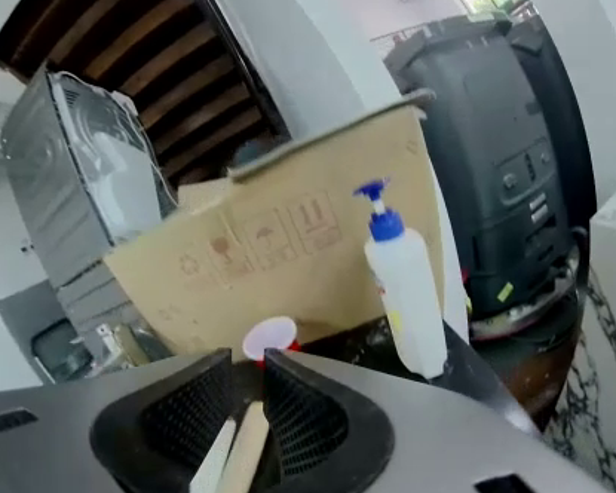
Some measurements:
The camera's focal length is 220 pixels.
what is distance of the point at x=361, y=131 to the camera 227 mm.
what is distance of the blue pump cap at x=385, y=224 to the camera 203 mm.
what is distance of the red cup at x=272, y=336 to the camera 277 mm.
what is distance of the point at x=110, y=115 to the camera 648 mm.
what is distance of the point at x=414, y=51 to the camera 489 mm.
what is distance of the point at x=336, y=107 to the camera 585 mm.
